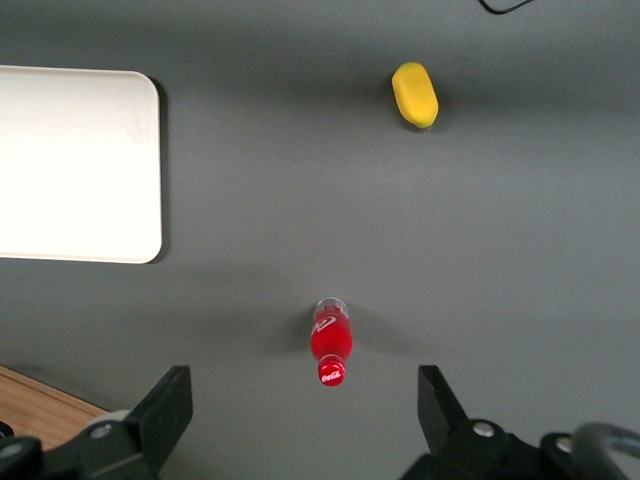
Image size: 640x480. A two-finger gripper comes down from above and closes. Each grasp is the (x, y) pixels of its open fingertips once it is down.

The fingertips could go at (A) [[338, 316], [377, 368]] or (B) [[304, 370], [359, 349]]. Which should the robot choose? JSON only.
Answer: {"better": "B", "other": "misses"}

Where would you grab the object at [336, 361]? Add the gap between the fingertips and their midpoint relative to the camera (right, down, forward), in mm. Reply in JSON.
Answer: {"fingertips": [[310, 356], [352, 354]], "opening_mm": 48, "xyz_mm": [7, 128, 429]}

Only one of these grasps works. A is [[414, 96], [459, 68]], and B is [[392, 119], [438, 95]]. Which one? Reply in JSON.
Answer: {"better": "B", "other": "finger_hits_object"}

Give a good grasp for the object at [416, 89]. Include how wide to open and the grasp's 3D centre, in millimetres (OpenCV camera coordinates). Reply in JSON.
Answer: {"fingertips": [[391, 73], [434, 125]], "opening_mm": 90, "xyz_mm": [118, -189, 516]}

